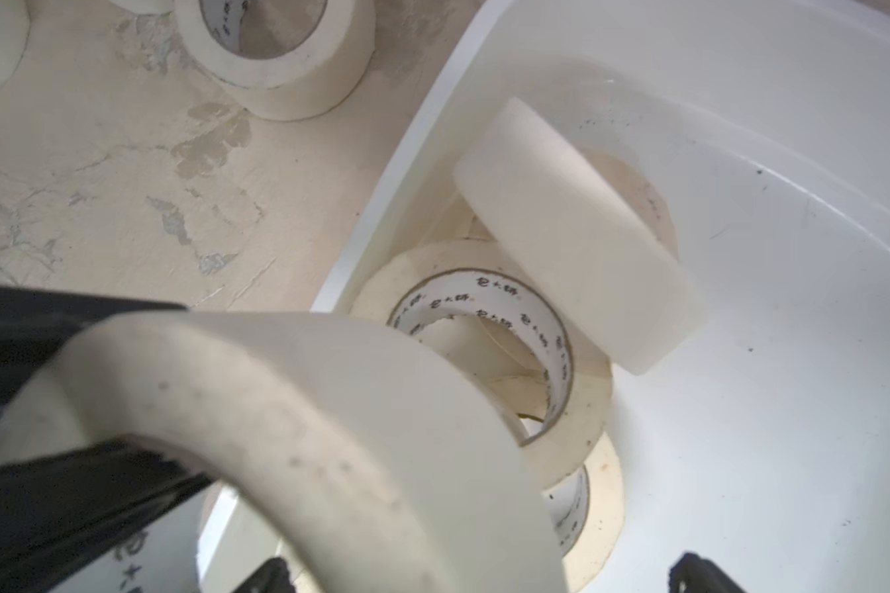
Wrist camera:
Operator: Distance from the large shallow white plastic tub seen at <879, 443> to the topmost roll seen at <547, 206> in centimetres? Roughly is fine. Answer in a sentence.
Robot: A straight line from the topmost roll seen at <547, 206> to the large shallow white plastic tub seen at <879, 443> would be 26 cm long.
Operator: What's the biggest dimension of the topmost roll seen at <547, 206> in centimetres? Roughly is fine. Answer in a sentence.
Robot: The estimate for the length of the topmost roll seen at <547, 206> is 10 cm.
Operator: Of the topmost roll seen at <547, 206> and the large shallow white plastic tub, which sits deeper in the scene? Answer in a sentence.
Robot: Of the topmost roll seen at <547, 206> and the large shallow white plastic tub, the more remote from the camera is the large shallow white plastic tub.
